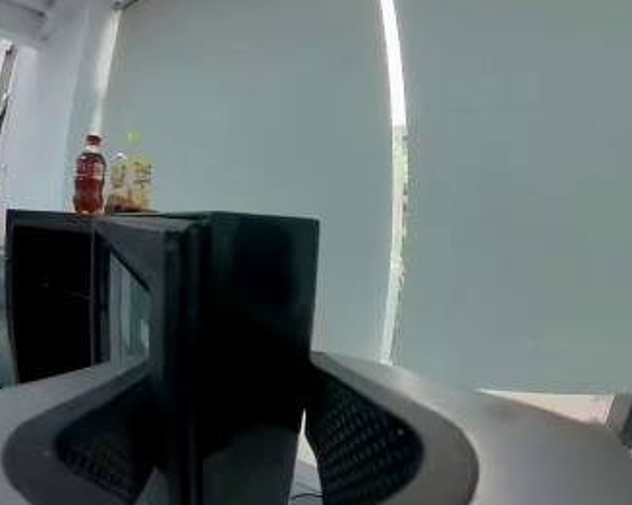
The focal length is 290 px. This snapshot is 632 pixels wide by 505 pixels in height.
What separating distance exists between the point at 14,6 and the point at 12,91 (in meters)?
1.279

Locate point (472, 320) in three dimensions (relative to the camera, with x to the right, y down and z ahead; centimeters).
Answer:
(45.0, 19.6, 82.9)

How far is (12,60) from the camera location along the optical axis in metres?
3.042

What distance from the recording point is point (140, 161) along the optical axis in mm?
575

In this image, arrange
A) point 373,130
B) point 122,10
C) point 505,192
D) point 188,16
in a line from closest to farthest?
1. point 505,192
2. point 373,130
3. point 188,16
4. point 122,10

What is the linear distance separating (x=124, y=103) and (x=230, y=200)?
41.45 inches

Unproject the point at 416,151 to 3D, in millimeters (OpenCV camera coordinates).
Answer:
(306, -288, 845)

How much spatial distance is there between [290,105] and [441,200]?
1.955 feet

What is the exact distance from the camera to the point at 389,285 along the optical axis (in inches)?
35.69

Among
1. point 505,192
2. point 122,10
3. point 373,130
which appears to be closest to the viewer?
point 505,192

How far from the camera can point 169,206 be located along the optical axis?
1.225m

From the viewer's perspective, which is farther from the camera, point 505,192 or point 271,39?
point 271,39

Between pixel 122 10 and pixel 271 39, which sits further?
pixel 122 10

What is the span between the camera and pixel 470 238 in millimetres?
818

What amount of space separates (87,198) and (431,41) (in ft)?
3.442

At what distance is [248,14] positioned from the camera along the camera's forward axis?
0.989 meters

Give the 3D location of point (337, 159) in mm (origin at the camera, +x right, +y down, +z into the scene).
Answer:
(76, -298, 932)

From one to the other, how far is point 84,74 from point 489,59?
7.030 ft

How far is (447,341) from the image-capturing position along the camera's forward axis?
2.815 feet

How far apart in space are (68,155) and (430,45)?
76.27 inches

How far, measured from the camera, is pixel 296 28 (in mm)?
927

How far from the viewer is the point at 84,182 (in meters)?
0.441

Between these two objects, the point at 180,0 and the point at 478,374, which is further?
the point at 180,0
